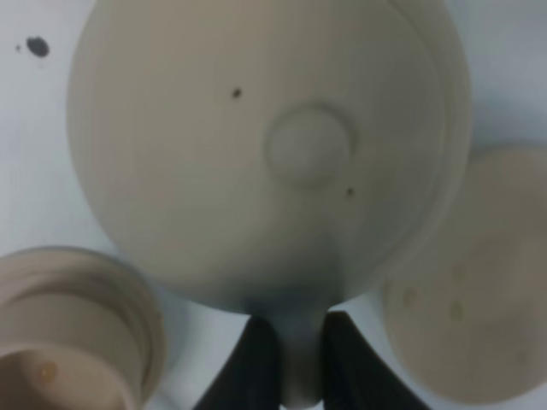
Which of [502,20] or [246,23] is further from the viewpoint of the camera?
[502,20]

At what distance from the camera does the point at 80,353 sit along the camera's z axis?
0.448 feet

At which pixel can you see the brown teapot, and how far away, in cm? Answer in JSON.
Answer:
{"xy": [257, 154], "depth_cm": 11.6}

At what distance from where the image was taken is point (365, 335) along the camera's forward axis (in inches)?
8.26

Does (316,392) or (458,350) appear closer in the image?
(316,392)

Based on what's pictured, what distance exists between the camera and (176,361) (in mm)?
188

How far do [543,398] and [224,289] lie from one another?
0.644ft

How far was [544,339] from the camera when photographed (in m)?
0.219

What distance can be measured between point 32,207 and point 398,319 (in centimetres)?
13.6

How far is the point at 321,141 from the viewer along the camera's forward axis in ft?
0.385

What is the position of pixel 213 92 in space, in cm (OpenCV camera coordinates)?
(-1.3, -2.6, 11.4)

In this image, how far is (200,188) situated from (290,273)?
2.9cm

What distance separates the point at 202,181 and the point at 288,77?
1.19 inches

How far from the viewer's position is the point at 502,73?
0.204m

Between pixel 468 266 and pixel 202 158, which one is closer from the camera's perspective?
pixel 202 158

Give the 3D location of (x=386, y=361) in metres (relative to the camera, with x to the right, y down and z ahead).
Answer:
(0.048, 0.064, 0.215)

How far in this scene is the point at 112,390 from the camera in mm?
172

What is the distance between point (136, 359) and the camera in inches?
6.27
